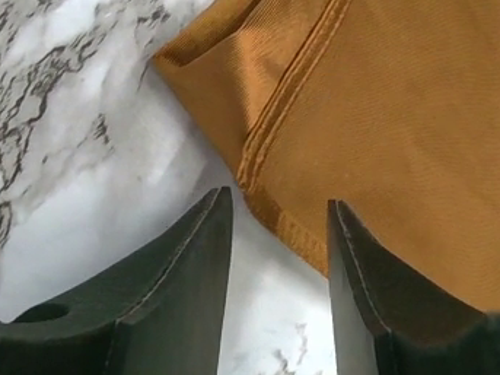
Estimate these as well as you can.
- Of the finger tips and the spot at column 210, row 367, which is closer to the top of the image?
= the finger tips
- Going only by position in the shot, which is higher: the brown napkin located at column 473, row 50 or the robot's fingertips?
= the brown napkin located at column 473, row 50
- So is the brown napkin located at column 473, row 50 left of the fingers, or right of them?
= right
